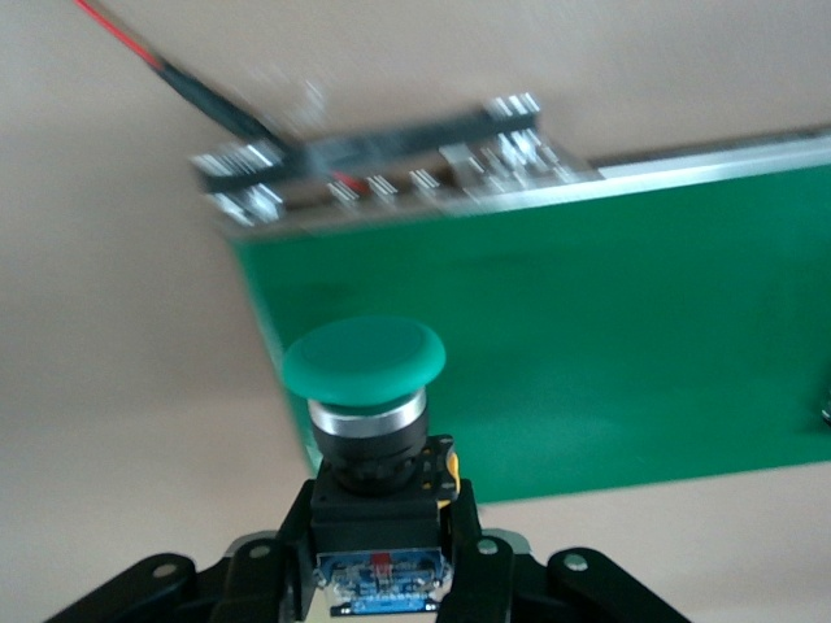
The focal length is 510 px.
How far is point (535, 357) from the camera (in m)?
0.203
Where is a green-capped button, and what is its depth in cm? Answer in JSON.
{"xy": [365, 360], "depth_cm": 12.0}
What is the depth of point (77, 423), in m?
0.296
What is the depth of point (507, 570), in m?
0.107
